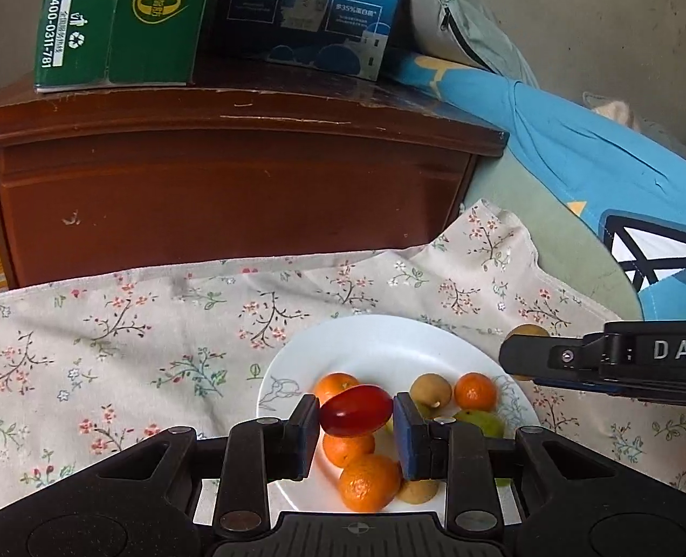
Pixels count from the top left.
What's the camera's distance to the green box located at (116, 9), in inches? Roughly 7.0 in.
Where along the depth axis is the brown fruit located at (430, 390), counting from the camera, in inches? Roughly 10.1 in.
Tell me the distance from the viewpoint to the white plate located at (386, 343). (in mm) 310 mm or so.
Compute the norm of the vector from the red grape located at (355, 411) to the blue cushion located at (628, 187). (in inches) approx 11.4 in
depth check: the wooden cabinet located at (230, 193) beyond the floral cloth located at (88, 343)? yes
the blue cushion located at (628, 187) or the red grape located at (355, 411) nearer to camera It's the red grape.
